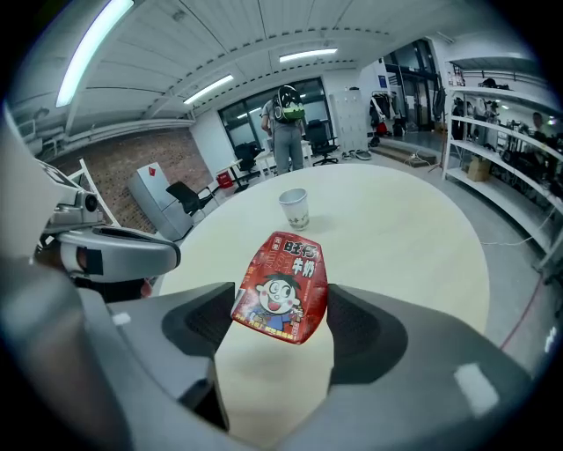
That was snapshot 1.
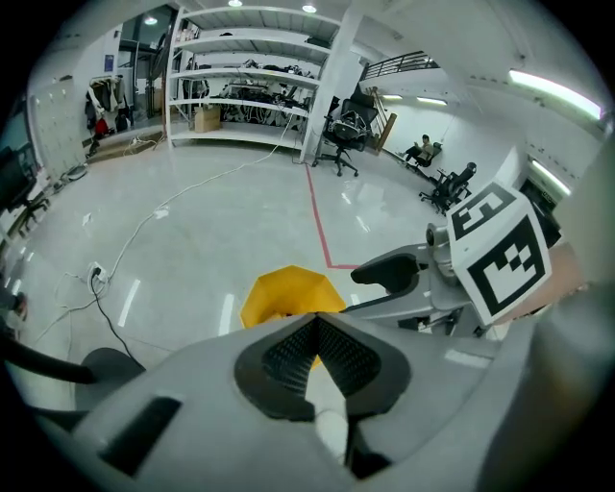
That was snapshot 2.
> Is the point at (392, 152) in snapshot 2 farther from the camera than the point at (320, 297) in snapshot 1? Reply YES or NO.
YES
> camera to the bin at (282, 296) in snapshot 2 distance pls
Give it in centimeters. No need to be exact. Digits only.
44
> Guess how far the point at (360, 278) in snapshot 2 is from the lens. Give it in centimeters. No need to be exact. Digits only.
21
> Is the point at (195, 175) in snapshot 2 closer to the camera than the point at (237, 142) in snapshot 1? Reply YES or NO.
YES
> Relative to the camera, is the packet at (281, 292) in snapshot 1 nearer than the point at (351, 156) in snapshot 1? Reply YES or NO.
YES
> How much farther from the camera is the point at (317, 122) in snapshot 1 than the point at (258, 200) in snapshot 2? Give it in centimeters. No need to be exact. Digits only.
183
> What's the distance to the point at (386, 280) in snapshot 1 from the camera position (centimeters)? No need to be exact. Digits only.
18
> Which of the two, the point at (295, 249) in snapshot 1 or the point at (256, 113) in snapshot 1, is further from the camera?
point at (256, 113) in snapshot 1
